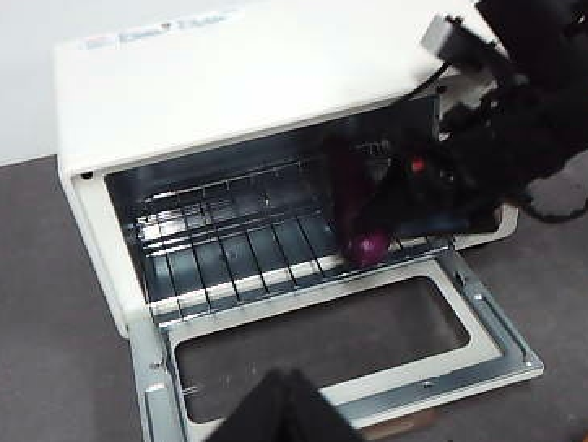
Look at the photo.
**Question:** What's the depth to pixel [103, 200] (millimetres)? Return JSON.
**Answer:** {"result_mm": 533}

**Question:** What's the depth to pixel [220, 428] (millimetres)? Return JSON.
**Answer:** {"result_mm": 104}

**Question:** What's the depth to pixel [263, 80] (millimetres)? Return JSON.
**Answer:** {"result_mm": 571}

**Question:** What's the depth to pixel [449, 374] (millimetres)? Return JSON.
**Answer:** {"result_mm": 539}

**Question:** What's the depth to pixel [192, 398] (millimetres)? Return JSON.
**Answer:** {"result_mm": 601}

